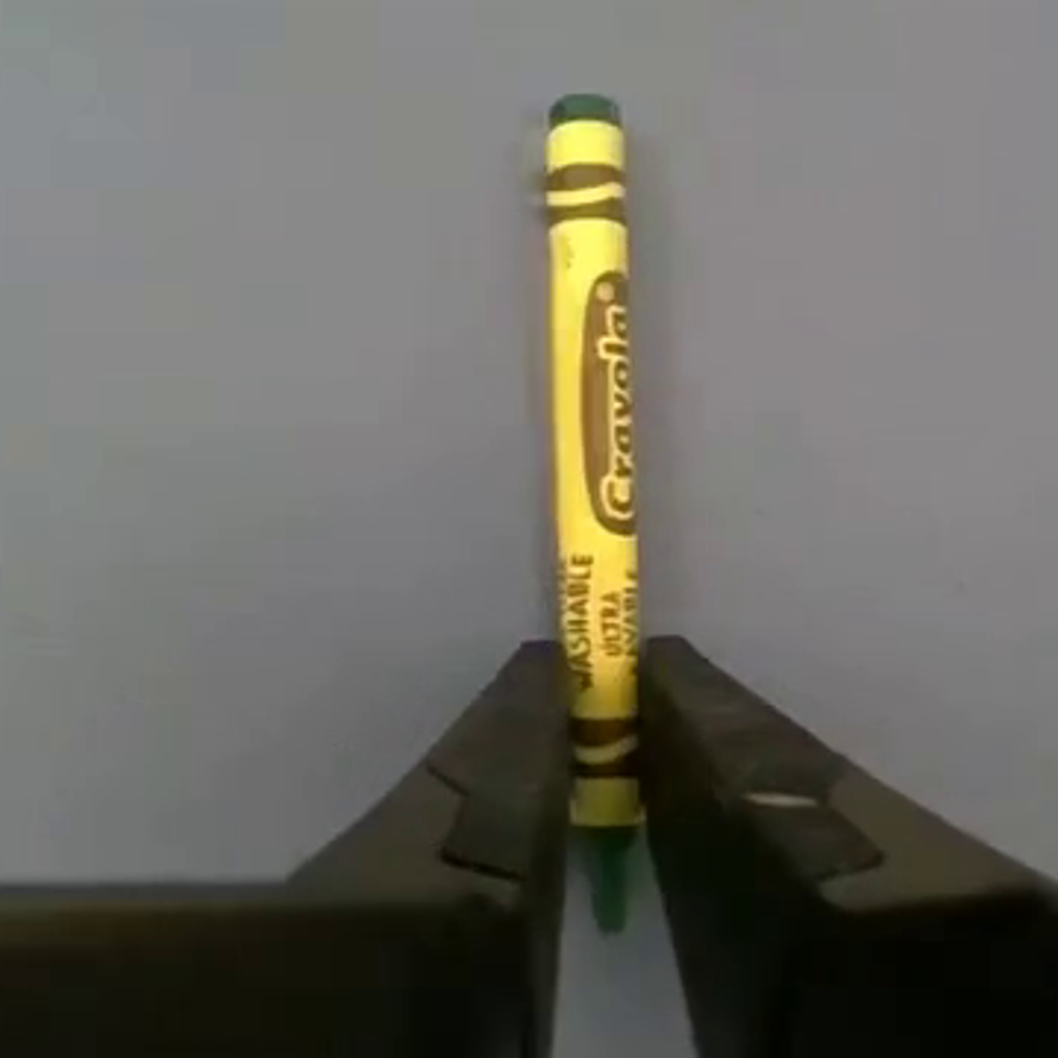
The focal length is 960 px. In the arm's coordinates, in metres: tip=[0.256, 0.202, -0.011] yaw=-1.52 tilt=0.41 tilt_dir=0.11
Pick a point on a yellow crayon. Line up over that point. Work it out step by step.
Yellow crayon: at (589, 412)
Going straight down, the gripper lands at: (612, 693)
Gap right in the image ≈ -0.004 m
Gap up in the image ≈ 0.029 m
Image right, in the arm's axes = (cos(yaw), sin(yaw)) = (cos(-1.52), sin(-1.52)) = (0.051, -0.999)
Image up, in the arm's axes = (-sin(yaw), cos(yaw)) = (0.999, 0.051)
Move = gap right × image right + gap up × image up = -0.004 × (0.051, -0.999) + 0.029 × (0.999, 0.051) = (0.029, 0.005) m
New position = tip + move = (0.256, 0.202) + (0.029, 0.005) = (0.285, 0.207) m
Distance to move = √(0.029² + 0.005²) = 0.029 m
Lined up before moving (within 0.02 m)? 0.029 ≥ 0.02, so no
